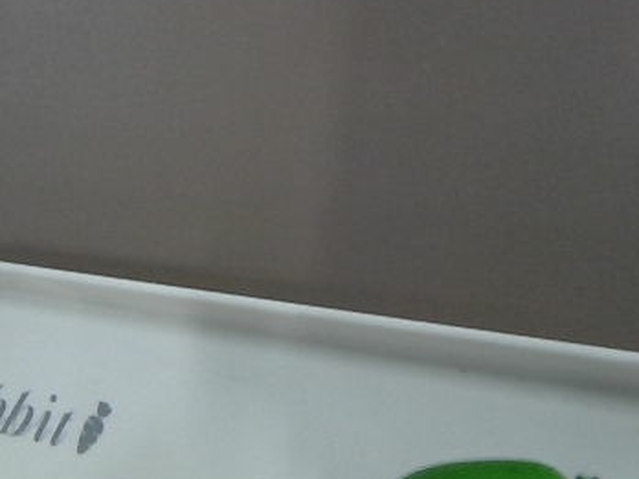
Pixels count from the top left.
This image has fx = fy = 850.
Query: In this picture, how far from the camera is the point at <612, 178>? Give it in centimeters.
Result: 22.3
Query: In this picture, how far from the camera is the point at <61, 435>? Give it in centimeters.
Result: 27.1
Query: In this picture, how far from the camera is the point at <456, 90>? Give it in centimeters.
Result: 24.5
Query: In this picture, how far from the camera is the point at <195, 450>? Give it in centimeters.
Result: 25.2
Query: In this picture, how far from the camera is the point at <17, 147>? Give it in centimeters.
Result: 30.5
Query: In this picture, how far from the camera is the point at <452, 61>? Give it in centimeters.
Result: 24.7
